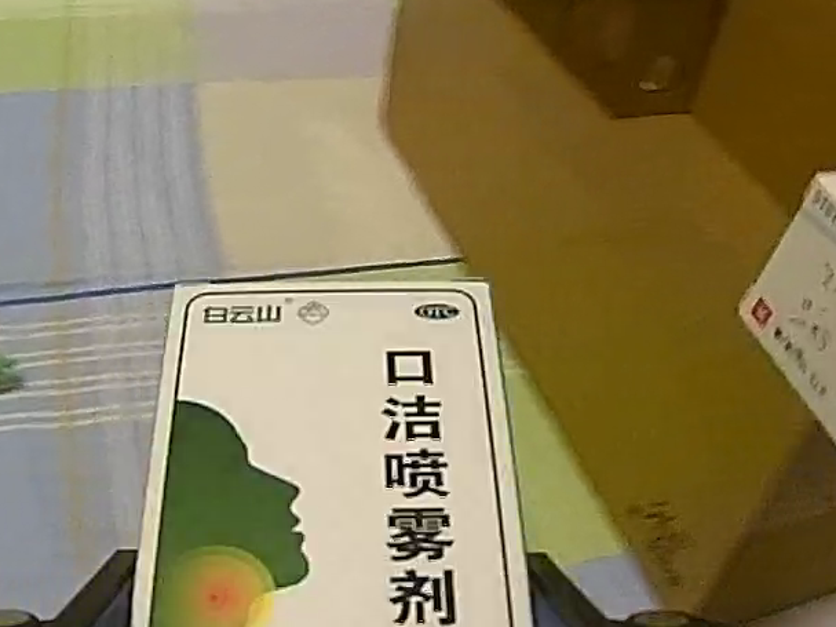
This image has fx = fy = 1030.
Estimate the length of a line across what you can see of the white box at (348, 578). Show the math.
Physical size ≈ 5.3 cm
Edges: (140, 571), (526, 585)
Size in the image = √((526 − 140)² + (585 − 571)²) = 386 px
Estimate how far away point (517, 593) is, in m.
0.134
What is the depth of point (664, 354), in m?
0.327
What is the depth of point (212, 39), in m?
0.630
